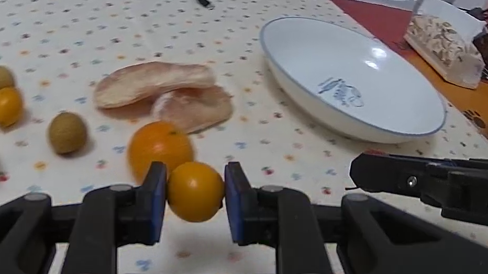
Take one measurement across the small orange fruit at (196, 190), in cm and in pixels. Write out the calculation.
Actual span ≈ 2.3 cm
Edges: (196, 161), (196, 222)
Apparent span = 222 − 161 = 61 px
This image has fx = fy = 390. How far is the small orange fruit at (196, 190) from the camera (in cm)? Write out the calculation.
Depth = focal length × actual span / apparent span = 390 × 2.3 / 61 = 14.7 cm
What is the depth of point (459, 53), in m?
0.495
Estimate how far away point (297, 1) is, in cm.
62.8
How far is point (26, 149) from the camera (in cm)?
23.4
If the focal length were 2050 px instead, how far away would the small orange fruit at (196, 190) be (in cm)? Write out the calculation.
Depth = focal length × actual span / apparent span = 2050 × 2.3 / 61 = 77.3 cm
